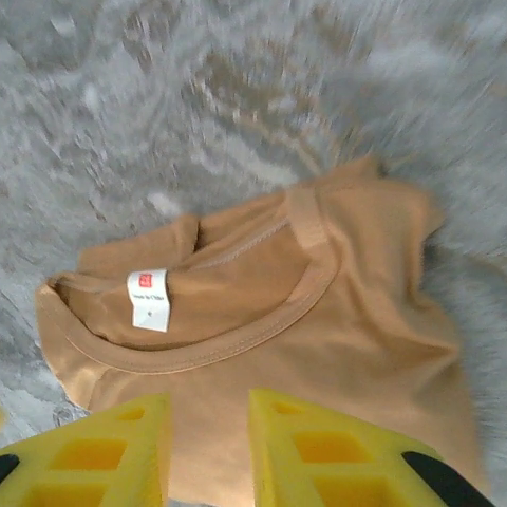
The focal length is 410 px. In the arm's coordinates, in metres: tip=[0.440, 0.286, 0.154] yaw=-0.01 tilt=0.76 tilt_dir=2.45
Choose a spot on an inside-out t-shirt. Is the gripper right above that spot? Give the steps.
Inside-out t-shirt: pixel (331, 317)
Where the gripper would land: (346, 338)
Gap right in the picture ~ -0.008 m
Gap up in the picture ~ 0.008 m
Picture right, in the arm's axes = (cos(yaw), sin(yaw)) = (cos(-0.01), sin(-0.01)) = (1.000, -0.010)
Picture up, in the arm's axes = (-sin(yaw), cos(yaw)) = (0.010, 1.000)
Move = gap right * picture right + gap up * picture up = -0.008 * (1.000, -0.010) + 0.008 * (0.010, 1.000) = (-0.008, 0.008) m
New position = tip + move = (0.440, 0.286) + (-0.008, 0.008) = (0.432, 0.294) m
Distance to move = sqrt((-0.008)**2 + 0.008**2) = 0.011 m
Lined up (within 0.02 m)? 0.011 < 0.02, so yes
